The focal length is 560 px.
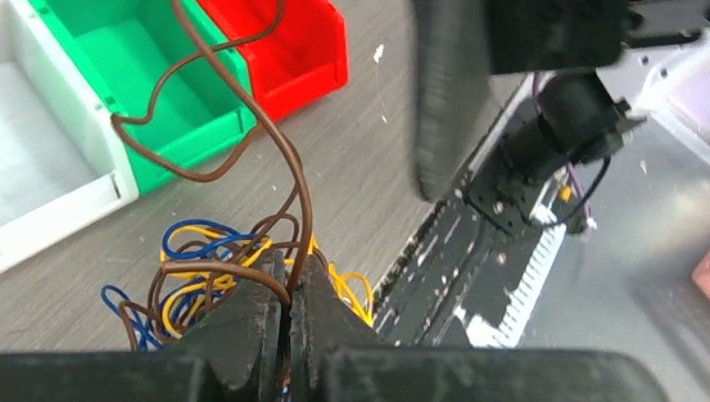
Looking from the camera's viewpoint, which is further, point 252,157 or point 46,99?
point 252,157

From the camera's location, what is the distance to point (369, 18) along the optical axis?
652mm

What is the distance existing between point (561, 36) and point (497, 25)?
0.02 metres

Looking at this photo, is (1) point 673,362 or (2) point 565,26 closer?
(2) point 565,26

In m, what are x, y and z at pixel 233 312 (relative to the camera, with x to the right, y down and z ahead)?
(-0.021, 0.019, 0.095)

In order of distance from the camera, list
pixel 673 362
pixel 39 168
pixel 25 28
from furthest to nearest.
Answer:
pixel 673 362
pixel 39 168
pixel 25 28

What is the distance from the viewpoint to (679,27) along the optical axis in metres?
0.16

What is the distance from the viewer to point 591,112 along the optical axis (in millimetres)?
525

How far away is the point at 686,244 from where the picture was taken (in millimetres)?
719

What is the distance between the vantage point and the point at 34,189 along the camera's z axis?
40.0 cm

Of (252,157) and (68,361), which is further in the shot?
(252,157)

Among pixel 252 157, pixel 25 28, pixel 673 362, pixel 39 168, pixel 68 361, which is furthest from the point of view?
pixel 673 362

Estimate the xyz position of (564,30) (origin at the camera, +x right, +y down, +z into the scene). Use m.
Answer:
(0.059, -0.049, 0.165)

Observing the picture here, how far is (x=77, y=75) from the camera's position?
1.229 ft

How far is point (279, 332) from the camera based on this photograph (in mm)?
95

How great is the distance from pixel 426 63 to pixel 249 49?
456mm

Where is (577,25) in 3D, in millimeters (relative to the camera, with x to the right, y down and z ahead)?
(62, -50, 163)

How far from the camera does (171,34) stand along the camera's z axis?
0.48m

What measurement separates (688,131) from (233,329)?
2.947ft

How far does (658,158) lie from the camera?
0.77 m

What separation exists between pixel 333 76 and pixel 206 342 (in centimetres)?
48.2

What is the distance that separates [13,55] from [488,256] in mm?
472

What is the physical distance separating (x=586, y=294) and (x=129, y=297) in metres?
0.46
